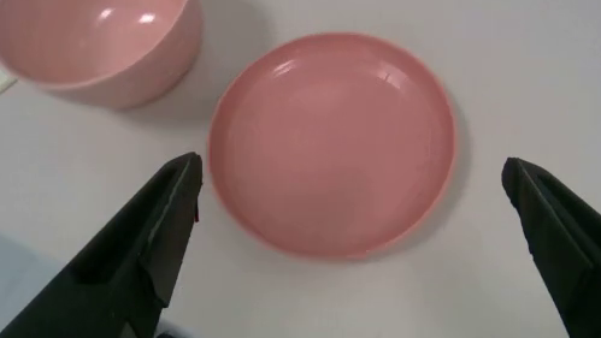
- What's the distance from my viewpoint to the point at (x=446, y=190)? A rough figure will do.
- 29 cm
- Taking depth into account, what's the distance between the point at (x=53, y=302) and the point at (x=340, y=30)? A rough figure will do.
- 33 cm
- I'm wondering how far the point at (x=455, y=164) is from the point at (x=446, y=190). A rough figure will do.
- 2 cm
